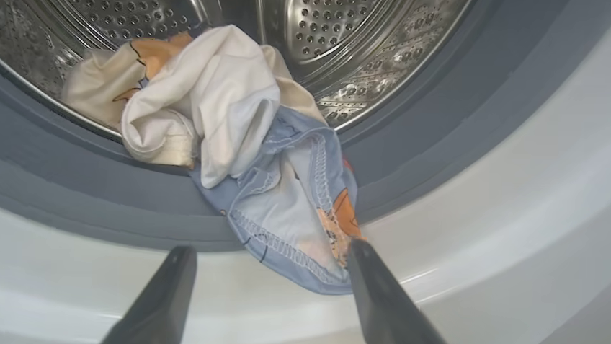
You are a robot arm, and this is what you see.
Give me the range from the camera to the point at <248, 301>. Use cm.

The camera is 22.2 centimetres from the point at <248, 301>.

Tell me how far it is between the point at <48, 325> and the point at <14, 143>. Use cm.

~10.7 centimetres

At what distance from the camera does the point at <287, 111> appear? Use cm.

I'd estimate 21.7 centimetres.

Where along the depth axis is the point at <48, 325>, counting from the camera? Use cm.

The point at <48, 325> sits about 18.4 centimetres away.

